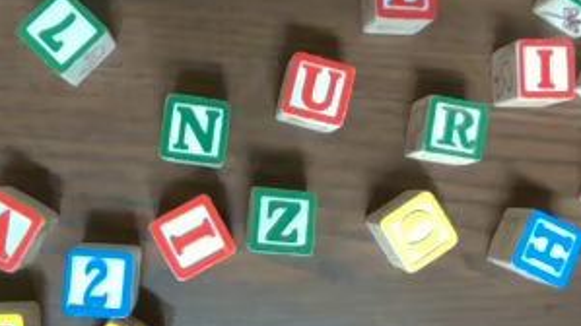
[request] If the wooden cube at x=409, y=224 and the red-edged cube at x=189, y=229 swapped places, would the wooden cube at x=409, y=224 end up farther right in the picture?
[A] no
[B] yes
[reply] A
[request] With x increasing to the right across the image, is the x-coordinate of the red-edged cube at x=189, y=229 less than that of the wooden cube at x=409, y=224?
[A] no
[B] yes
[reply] B
